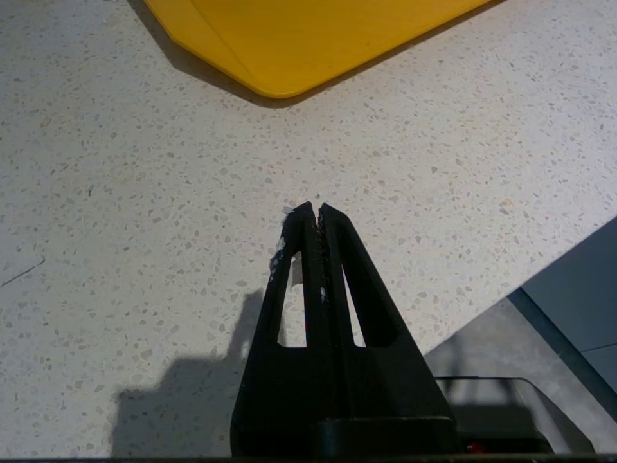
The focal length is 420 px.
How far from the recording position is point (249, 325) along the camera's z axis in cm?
21.7

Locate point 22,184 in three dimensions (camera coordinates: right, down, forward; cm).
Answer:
(-16.8, -2.7, 23.5)

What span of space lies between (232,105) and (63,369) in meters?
0.180

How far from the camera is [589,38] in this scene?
1.035ft

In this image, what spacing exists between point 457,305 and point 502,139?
4.55 inches

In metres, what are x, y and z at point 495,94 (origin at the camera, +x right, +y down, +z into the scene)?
(0.123, -0.090, 0.288)

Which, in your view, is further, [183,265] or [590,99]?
[590,99]

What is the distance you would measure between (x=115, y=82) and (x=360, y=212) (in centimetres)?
18.1

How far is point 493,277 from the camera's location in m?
0.235

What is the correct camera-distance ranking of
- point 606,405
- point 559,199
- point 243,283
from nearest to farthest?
point 243,283
point 559,199
point 606,405

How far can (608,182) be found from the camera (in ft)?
0.872

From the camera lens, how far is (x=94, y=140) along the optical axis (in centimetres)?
25.0

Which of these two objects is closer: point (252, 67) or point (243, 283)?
point (243, 283)

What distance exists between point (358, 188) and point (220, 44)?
0.436 feet

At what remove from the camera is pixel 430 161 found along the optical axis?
0.263 m

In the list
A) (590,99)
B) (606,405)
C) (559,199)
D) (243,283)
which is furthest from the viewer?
(606,405)

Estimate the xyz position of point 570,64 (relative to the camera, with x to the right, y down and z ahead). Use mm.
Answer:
(180, -115, 304)

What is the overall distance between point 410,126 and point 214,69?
5.31 inches

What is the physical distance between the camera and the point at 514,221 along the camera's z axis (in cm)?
25.0

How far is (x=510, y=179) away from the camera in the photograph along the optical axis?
262 mm

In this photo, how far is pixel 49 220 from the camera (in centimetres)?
22.8

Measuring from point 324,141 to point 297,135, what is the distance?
0.66 inches

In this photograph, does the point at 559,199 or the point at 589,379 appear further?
the point at 589,379
